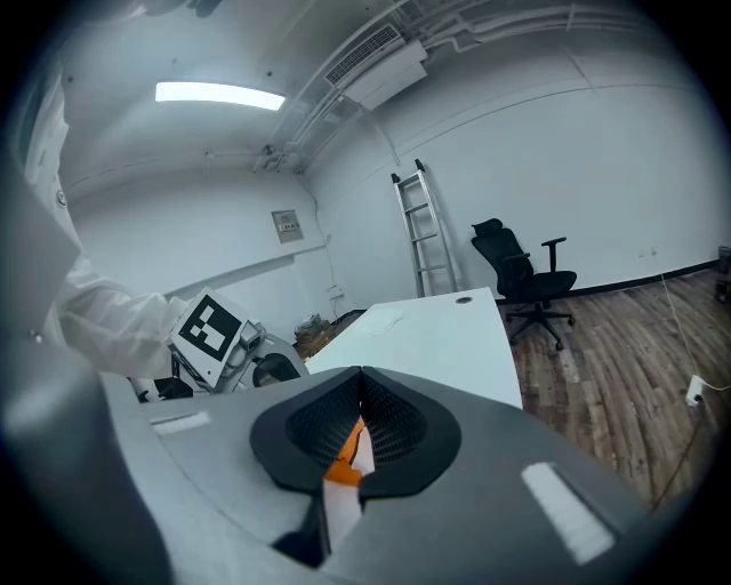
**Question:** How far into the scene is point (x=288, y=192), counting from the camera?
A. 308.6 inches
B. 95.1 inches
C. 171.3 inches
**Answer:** B

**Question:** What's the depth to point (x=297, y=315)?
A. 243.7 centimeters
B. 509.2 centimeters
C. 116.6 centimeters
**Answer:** A

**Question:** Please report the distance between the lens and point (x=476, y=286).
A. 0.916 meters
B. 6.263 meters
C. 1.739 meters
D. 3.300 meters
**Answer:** C

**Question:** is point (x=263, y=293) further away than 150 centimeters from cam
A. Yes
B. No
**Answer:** A

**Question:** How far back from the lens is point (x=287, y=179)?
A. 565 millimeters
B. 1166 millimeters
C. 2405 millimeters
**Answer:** C

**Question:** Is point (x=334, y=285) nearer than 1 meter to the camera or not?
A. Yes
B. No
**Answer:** B

